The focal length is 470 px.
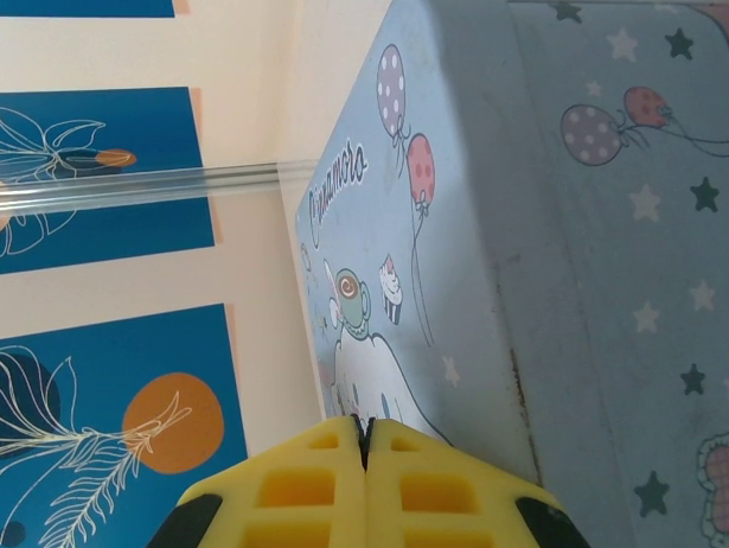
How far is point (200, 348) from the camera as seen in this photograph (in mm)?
813

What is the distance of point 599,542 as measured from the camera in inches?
3.30

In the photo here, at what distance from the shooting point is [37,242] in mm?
787

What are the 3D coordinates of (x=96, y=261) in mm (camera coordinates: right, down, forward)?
(-467, -22, 804)

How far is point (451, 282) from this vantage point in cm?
9.4

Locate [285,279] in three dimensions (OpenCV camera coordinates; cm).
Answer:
(-14.8, 1.0, 87.1)

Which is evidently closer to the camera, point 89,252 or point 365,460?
point 365,460

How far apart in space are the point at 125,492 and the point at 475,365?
835 millimetres

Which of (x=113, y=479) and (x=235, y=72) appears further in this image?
(x=113, y=479)

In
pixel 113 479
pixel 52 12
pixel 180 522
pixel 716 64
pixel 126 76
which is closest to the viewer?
pixel 180 522

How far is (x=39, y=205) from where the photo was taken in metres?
0.79

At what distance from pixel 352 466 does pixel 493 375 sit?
30 millimetres

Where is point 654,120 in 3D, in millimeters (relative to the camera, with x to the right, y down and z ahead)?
(62, -33, 99)

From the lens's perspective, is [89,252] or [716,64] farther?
[89,252]

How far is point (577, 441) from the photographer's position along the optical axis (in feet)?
0.27

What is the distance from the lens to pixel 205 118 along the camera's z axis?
690 mm

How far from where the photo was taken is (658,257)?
93 millimetres

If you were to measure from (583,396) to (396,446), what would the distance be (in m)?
0.04

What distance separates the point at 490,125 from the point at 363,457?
6.3cm

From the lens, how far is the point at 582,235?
89mm

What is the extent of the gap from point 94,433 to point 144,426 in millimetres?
75

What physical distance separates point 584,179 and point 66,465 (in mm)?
879

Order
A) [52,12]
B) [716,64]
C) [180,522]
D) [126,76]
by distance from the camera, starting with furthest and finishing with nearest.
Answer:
[126,76] > [52,12] > [716,64] > [180,522]
